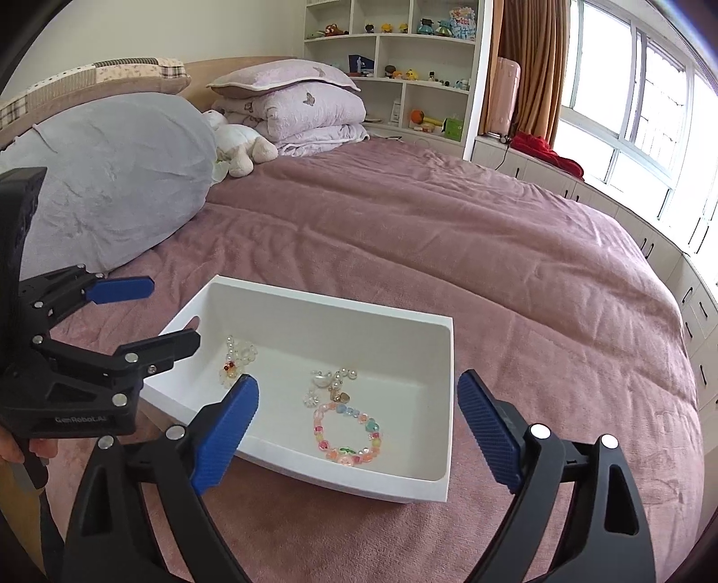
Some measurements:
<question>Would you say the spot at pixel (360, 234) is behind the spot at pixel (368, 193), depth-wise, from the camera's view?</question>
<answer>no</answer>
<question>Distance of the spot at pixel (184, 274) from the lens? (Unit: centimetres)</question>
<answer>That's 45.8 centimeters.</answer>
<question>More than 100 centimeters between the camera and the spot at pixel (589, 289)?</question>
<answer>no</answer>
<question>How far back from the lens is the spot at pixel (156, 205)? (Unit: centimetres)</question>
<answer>44.1 centimeters or so.</answer>
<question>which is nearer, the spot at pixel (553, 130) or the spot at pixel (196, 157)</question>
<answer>I'd say the spot at pixel (196, 157).</answer>
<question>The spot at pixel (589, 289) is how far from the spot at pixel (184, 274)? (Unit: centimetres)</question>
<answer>Close to 82.6 centimeters.</answer>
